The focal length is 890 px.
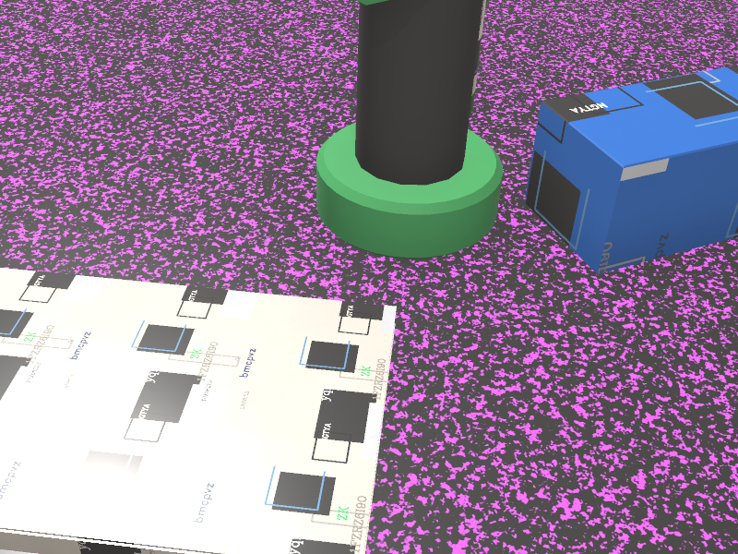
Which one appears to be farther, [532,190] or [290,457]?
[532,190]

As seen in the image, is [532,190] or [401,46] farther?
[532,190]

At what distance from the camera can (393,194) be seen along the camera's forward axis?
45.3cm

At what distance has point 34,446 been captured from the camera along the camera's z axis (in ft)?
1.131

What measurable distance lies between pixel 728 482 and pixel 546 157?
0.199 metres

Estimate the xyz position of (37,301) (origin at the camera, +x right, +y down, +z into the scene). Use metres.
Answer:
(-0.154, 0.011, 0.413)

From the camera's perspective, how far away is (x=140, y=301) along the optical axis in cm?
41.5

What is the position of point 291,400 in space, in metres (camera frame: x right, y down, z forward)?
(-0.032, 0.051, 0.369)

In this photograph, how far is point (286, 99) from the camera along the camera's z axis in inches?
23.89

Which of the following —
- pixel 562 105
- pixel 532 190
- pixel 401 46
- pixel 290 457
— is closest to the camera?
pixel 290 457

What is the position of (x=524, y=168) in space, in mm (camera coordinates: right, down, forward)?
(96, -67, 546)

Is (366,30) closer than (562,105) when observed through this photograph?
Yes

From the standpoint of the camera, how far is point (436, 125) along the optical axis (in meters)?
0.441

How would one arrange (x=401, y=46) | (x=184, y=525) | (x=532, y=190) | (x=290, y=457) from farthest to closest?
(x=532, y=190), (x=401, y=46), (x=290, y=457), (x=184, y=525)

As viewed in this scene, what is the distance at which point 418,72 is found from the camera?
422 mm

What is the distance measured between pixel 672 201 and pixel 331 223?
177mm

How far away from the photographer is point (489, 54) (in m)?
0.677

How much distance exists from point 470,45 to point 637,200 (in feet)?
0.371

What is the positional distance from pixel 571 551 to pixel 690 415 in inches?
3.76

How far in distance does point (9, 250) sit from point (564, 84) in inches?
15.50

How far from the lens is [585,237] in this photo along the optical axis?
0.465 metres

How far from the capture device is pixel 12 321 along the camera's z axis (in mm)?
401

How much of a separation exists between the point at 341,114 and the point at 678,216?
23.5 centimetres
